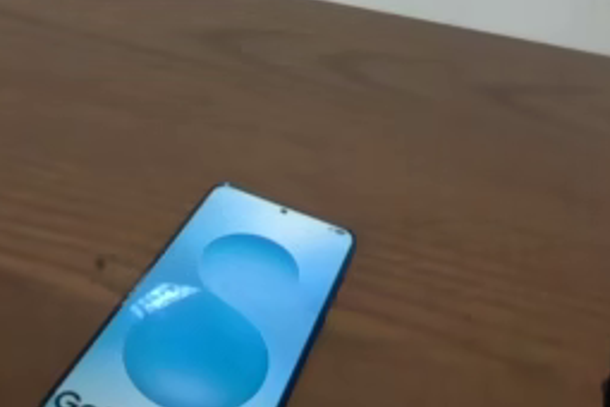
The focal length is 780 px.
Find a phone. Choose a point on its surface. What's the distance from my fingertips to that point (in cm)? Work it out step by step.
Where the fingertips would meet: at (240, 386), depth ≈ 9.5 cm
Phone: at (163, 405), depth ≈ 26.8 cm
Ahead = object depth - fingertip depth = 26.8 - 9.5 = 17.3 cm
Right of the fingertips ≈ -2.8 cm
Down from the fingertips ≈ 6.8 cm
Straight-line distance = √(ahead² + right² + down²) = √(17.3² + (-2.8)² + 6.8²) = 18.8 cm
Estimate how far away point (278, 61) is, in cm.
51.3
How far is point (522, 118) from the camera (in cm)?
50.8
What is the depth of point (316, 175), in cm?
41.3
